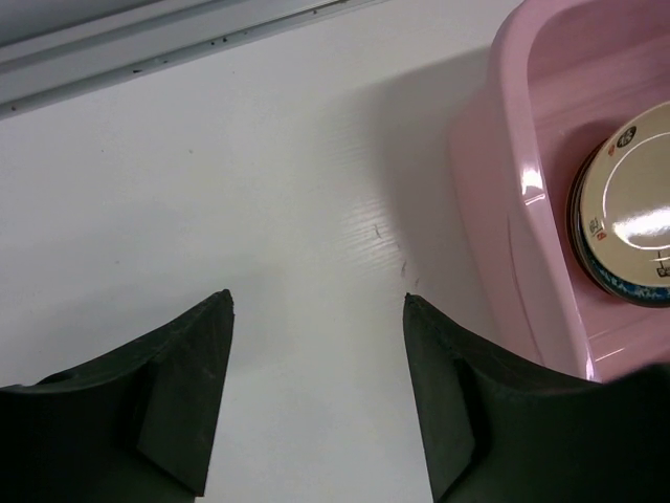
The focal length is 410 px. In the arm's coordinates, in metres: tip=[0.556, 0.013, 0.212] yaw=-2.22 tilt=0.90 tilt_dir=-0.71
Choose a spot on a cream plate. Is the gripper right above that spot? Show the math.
Cream plate: at (624, 204)
Spot straight below the gripper: (311, 281)
Gap right in the picture ≈ 0.259 m
Gap up in the picture ≈ 0.062 m
Picture right, in the arm's axes = (cos(yaw), sin(yaw)) = (cos(-2.22), sin(-2.22)) = (-0.605, -0.797)
Picture up, in the arm's axes = (-sin(yaw), cos(yaw)) = (0.797, -0.605)
Move = gap right × picture right + gap up × picture up = 0.259 × (-0.605, -0.797) + 0.062 × (0.797, -0.605) = (-0.107, -0.244) m
New position = tip + move = (0.556, 0.013) + (-0.107, -0.244) = (0.449, -0.231) m
Length of the move = √((-0.107)² + (-0.244)²) = 0.266 m
Lined up (within 0.02 m)? 0.266 ≥ 0.02, so no
